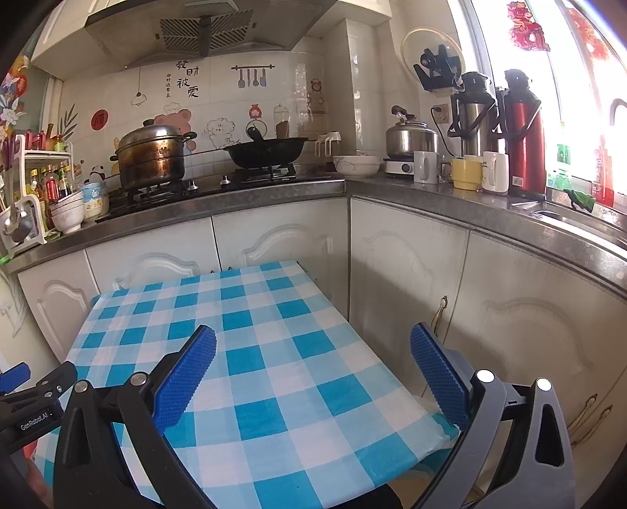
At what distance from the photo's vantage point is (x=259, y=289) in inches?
21.31

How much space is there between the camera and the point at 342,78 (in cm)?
89.7

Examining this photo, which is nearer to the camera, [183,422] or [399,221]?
[183,422]

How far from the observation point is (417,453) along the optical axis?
183 mm

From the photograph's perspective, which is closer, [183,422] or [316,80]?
[183,422]

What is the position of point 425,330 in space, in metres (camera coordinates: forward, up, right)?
(0.098, -0.032, 0.050)

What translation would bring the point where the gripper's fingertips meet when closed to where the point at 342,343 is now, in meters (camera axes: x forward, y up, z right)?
(0.242, -0.100, 0.043)

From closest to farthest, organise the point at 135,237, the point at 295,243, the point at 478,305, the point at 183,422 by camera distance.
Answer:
1. the point at 183,422
2. the point at 478,305
3. the point at 135,237
4. the point at 295,243

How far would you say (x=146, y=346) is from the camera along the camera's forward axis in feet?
1.120

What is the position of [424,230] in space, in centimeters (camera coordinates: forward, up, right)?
(48.1, 6.3, 23.5)

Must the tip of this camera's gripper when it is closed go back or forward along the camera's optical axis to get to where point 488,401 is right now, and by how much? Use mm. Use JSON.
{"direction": "back", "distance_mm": 78}

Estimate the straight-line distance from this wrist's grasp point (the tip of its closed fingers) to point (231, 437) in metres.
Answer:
0.214

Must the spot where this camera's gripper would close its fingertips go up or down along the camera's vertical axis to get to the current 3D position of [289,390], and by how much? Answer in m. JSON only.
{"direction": "down", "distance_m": 0.138}

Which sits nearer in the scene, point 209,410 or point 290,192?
point 209,410

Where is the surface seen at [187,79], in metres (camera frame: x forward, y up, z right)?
(0.774, 0.842, -0.600)

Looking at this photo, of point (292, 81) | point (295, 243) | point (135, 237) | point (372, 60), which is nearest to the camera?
point (135, 237)

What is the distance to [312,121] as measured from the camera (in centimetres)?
110.2

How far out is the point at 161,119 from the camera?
2.628 feet

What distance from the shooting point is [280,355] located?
1.149 ft

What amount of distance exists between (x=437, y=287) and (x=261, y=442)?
1.458 feet

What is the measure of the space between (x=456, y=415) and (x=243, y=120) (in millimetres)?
1217

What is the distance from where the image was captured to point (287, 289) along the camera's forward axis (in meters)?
0.542

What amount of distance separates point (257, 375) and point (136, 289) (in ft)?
1.570

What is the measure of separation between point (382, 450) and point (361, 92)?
3.889 ft

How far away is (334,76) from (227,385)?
4.207 ft

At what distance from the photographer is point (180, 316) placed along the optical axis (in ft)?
1.427

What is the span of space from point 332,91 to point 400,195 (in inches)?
34.33
